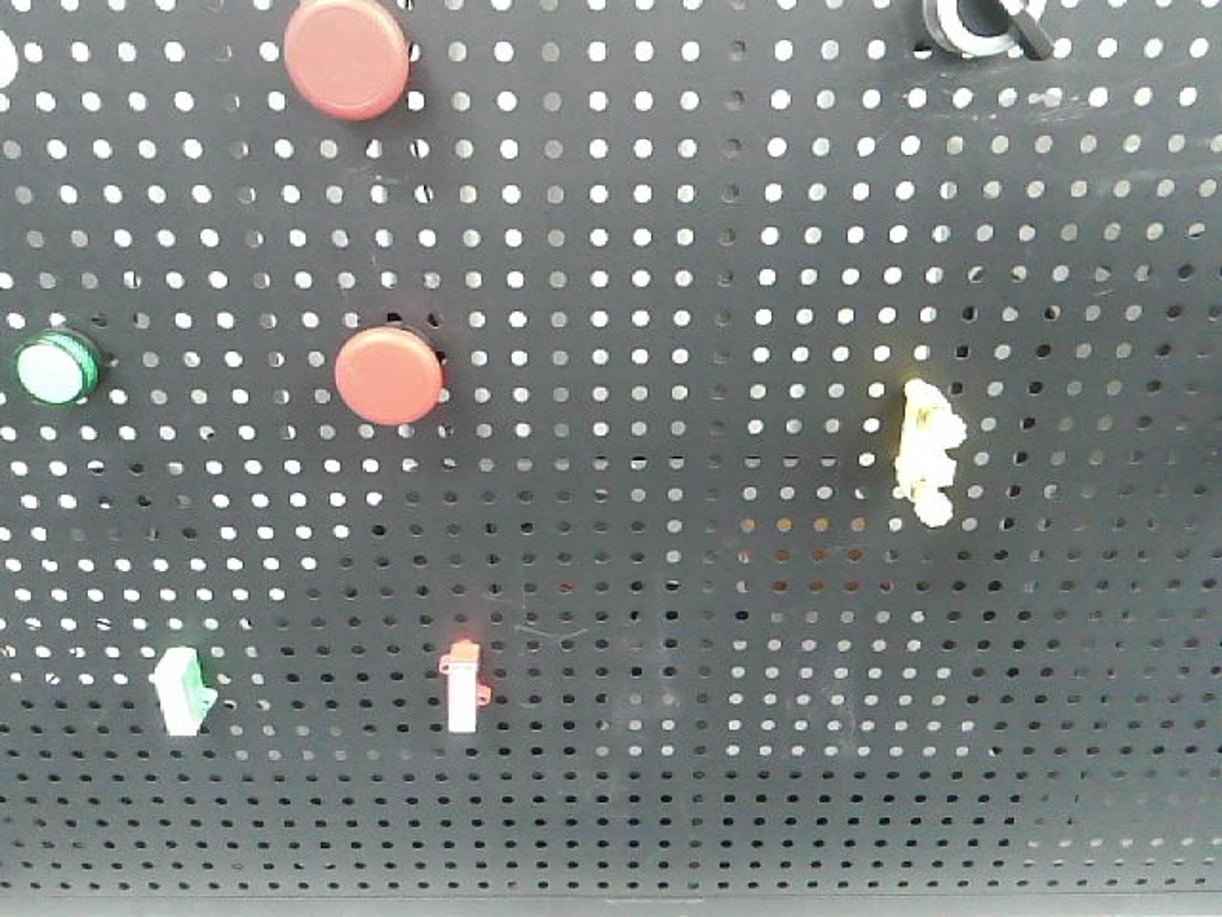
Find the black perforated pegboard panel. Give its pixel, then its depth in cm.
(678, 274), 35.3 cm
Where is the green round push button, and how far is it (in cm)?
(54, 367), 35.2 cm
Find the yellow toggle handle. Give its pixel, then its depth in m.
(936, 426), 0.344 m
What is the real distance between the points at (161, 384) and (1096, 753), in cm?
45.9
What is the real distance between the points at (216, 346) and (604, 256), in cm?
15.5
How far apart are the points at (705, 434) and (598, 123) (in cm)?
12.8
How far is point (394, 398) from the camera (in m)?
0.35
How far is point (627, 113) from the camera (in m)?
0.33
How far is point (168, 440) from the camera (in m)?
0.39
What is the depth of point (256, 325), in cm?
36.1
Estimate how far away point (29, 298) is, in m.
0.35
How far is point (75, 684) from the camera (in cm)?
43.7
